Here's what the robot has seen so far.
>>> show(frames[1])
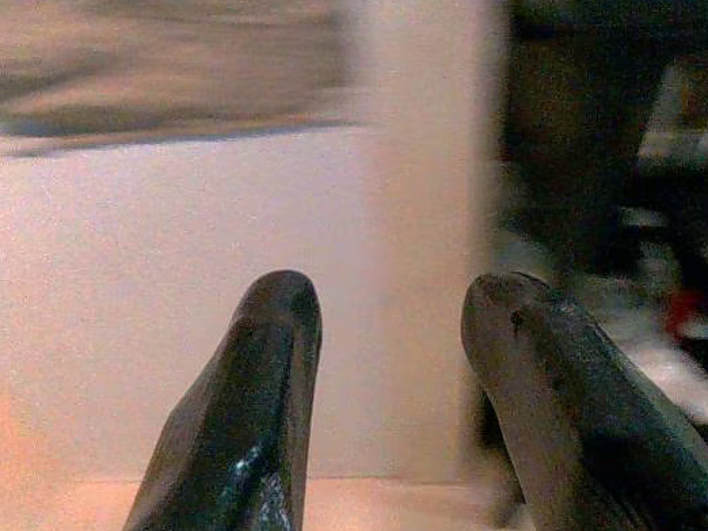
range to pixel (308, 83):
17.6 inches
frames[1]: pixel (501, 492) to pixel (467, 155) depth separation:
13.8 inches
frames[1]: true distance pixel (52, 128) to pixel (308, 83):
9.2 inches
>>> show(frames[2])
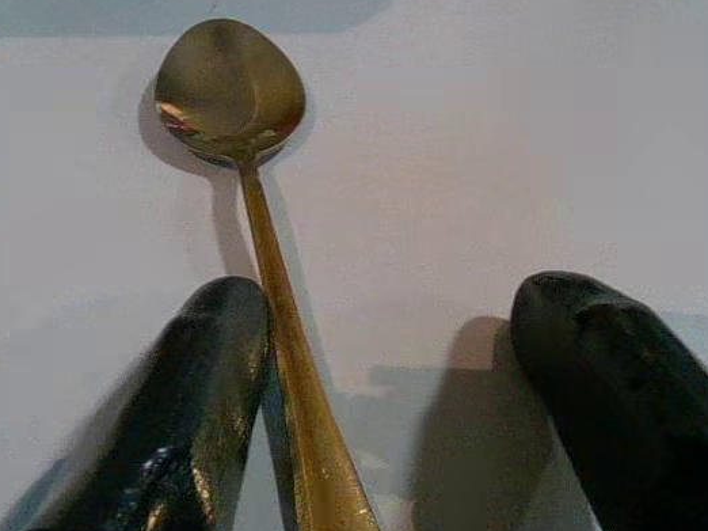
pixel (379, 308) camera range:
4.5 inches
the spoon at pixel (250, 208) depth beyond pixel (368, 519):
1.7 inches
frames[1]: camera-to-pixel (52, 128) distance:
19.1 inches
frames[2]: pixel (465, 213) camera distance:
5.0 inches
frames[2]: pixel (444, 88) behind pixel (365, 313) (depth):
1.5 inches
